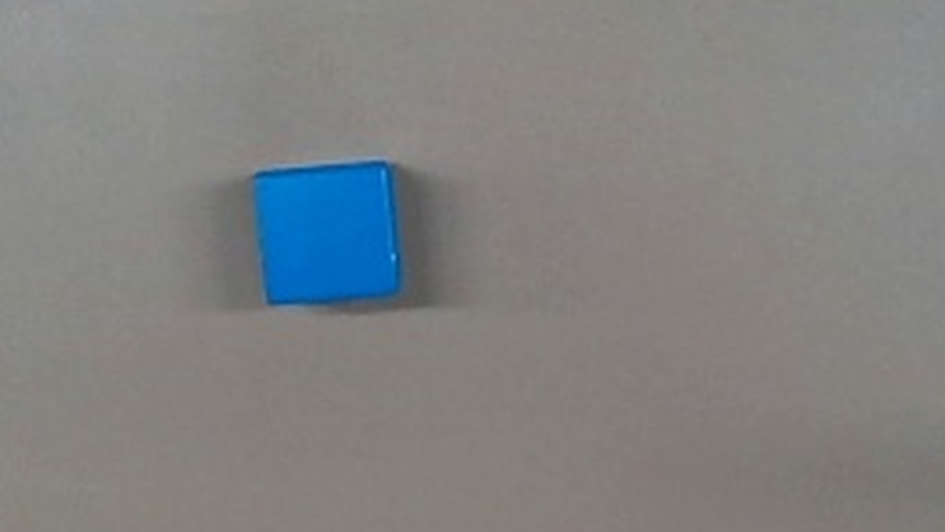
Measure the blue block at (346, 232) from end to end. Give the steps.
Real size ≈ 5.1 cm
Opposite edges: (261, 238), (398, 229)
Size in the image = sqrt((398 - 261)^2 + (238 - 229)^2) = 137 px
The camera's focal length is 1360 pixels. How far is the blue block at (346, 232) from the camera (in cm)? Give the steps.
Depth = focal length * real size / size in the image = 1360 * 5.1 / 137 = 50.6 cm
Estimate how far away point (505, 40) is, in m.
0.537
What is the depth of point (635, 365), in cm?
56.1
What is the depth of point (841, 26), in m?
0.534
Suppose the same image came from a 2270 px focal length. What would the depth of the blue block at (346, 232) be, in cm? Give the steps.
Depth = focal length * real size / size in the image = 2270 * 5.1 / 137 = 84.5 cm
